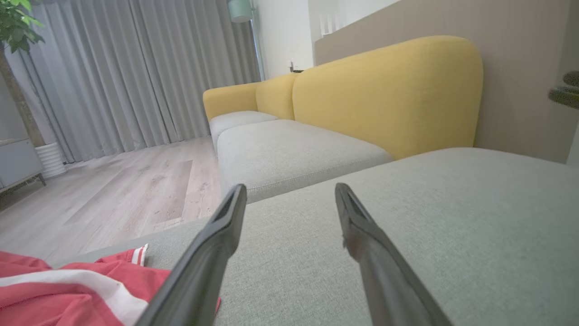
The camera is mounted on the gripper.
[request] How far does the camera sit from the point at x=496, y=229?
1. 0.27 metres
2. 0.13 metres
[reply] 1. 0.27 metres
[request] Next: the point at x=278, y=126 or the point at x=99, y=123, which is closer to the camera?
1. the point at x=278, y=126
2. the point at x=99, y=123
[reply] 1. the point at x=278, y=126
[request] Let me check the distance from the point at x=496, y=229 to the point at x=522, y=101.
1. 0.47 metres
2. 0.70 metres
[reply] 2. 0.70 metres
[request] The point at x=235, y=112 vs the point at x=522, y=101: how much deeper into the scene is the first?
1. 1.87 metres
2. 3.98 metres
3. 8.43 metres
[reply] 1. 1.87 metres
